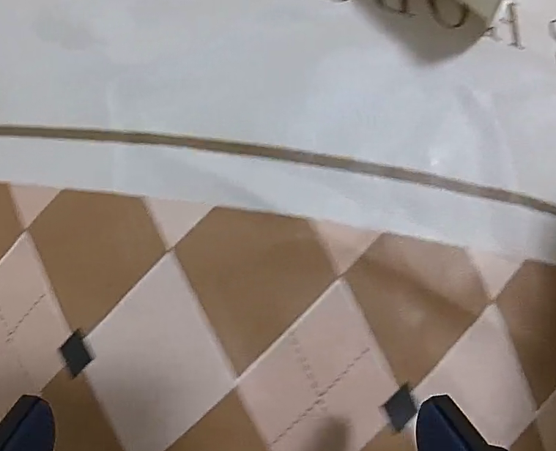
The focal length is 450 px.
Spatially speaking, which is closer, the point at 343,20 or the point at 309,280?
the point at 309,280

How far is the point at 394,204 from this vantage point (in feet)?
0.53

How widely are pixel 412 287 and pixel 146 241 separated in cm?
9.6

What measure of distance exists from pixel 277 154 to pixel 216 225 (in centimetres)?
3.4

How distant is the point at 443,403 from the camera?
4.07 inches

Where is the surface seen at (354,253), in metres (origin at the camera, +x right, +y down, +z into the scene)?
(0.027, 0.010, 0.157)

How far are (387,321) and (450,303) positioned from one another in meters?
0.03

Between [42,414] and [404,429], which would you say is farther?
[404,429]

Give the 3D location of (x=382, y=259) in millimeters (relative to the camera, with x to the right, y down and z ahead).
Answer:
(37, 12, 157)

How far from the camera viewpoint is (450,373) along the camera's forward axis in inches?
5.92

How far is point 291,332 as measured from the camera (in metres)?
0.15

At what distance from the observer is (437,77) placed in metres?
0.17

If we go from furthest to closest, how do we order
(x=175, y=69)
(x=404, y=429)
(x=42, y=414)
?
1. (x=175, y=69)
2. (x=404, y=429)
3. (x=42, y=414)

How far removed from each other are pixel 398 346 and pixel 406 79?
0.10 m

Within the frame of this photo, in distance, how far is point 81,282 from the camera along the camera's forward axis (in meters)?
0.15

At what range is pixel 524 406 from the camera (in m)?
0.15

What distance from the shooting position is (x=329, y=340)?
0.15 m

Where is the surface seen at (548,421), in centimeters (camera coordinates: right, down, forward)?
(11.4, 7.7, 14.8)

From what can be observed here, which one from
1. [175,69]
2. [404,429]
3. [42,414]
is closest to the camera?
[42,414]

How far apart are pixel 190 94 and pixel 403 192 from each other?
0.288 ft

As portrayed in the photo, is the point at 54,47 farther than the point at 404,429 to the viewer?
Yes

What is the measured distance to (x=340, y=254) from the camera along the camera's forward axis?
6.17 inches

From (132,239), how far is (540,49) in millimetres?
205
